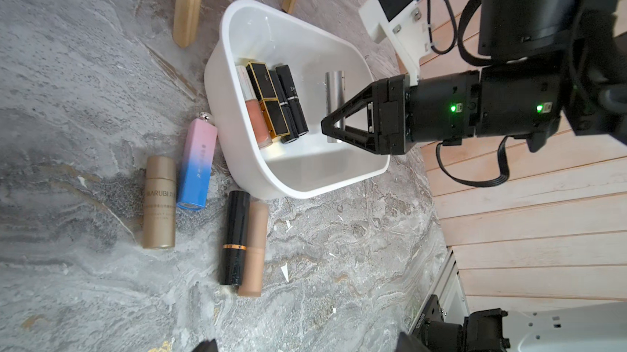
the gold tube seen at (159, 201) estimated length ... 63 mm
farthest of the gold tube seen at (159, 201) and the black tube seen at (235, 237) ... The black tube
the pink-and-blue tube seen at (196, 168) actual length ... 80 mm
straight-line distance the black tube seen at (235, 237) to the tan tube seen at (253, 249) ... 20 mm
